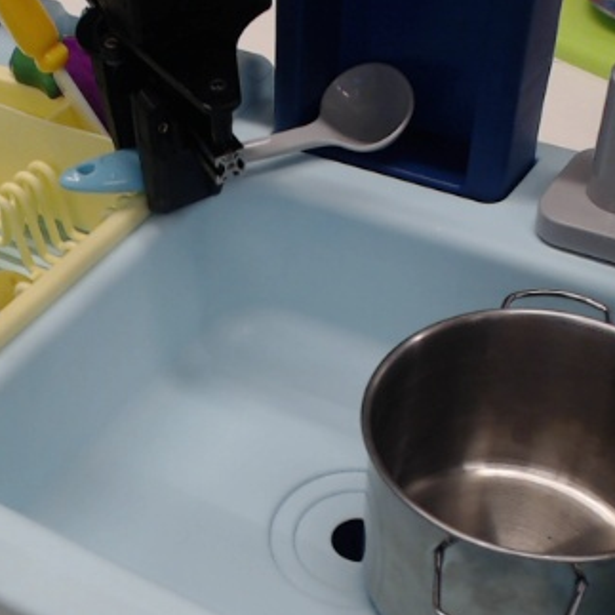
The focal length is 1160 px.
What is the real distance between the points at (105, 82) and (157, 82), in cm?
3.0
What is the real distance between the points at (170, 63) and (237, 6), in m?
0.03
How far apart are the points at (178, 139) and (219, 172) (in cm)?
2.3
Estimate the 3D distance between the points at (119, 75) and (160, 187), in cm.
4.2
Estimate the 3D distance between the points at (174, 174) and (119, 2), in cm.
5.8
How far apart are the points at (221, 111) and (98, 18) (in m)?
0.08
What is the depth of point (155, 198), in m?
0.38
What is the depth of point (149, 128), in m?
0.35
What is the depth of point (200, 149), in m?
0.34
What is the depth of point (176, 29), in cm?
34.4
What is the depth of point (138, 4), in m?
0.33
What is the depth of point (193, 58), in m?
0.34
